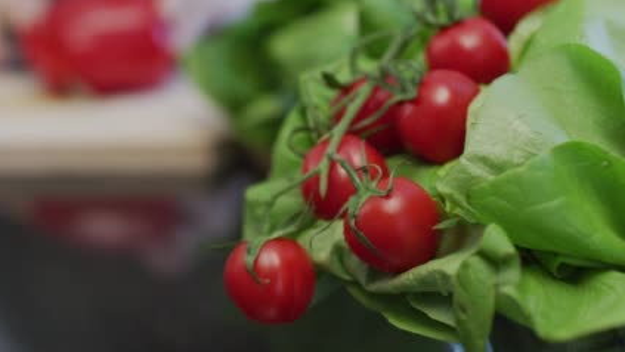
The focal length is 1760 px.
The picture puts the red cherry tomato on vine located at [396, 228] at a depth of 22 inches.
